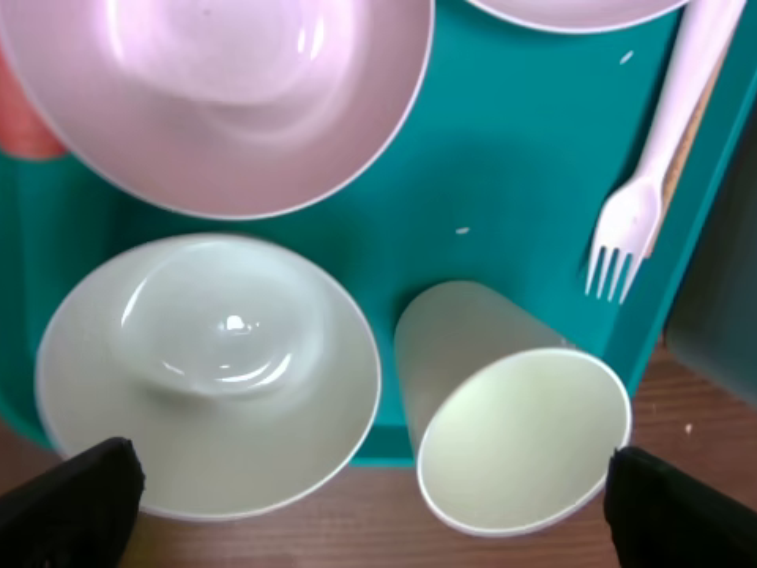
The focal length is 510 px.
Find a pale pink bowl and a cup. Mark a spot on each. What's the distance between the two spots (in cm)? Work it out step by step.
Pale pink bowl: pixel (224, 156), depth ~ 18.7 cm
Cup: pixel (519, 415), depth ~ 21.8 cm
Gap in the image plane ~ 15.5 cm
Depth gap = 21.8 - 18.7 = 3.1 cm
Straight-line distance = sqrt(gap in the image plane**2 + depth gap**2) = sqrt(15.5**2 + 3.1**2) = 15.8 cm
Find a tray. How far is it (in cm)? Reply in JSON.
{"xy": [505, 163], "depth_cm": 22.0}
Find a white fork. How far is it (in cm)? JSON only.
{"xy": [631, 212], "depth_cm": 23.1}
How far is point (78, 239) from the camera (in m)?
0.202
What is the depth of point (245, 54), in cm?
18.5
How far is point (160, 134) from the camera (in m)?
0.177
